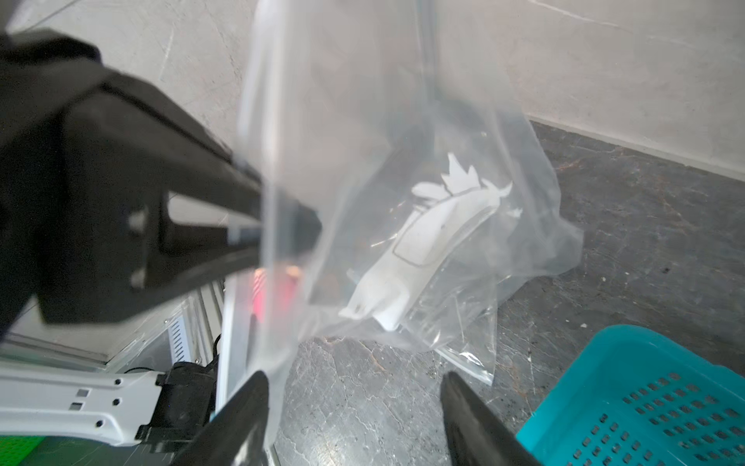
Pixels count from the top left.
fingertips to the basket near (642, 405) along approach axis	3.8 in.
sideways move to the basket near (642, 405)	Right by 10.8 in.
Wrist image vertical direction from the tool axis for the basket near (642, 405)	Down.
